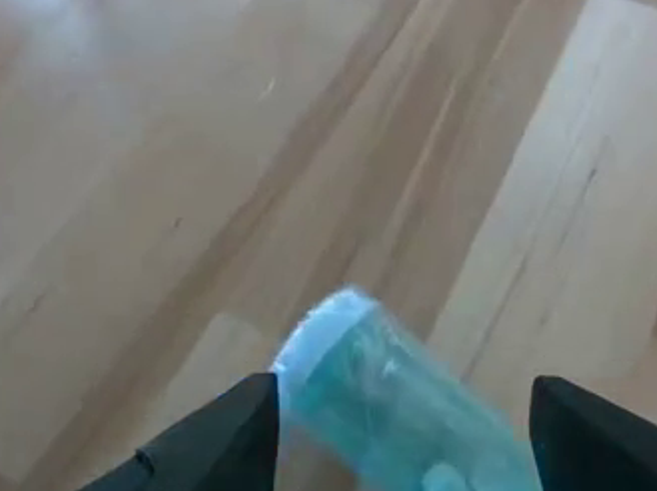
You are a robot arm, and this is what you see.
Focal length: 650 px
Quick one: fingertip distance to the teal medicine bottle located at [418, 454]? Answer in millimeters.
12 mm

